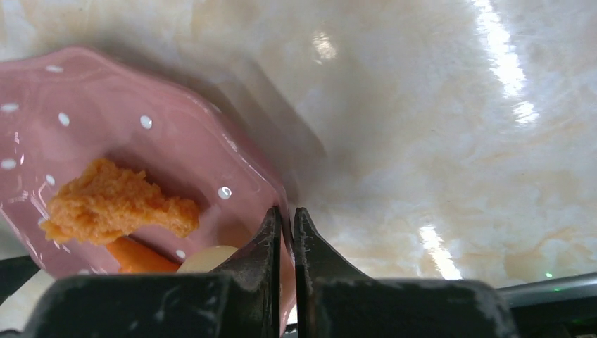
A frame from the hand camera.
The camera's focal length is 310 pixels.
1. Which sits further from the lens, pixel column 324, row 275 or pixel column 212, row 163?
pixel column 212, row 163
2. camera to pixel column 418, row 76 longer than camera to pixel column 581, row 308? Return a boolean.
false
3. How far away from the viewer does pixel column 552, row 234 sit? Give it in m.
roughly 0.128 m
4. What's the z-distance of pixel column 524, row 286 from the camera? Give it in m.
roughly 0.143 m
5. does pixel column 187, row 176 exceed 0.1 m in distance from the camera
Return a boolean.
true
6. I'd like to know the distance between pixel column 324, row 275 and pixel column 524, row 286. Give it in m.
roughly 0.127 m
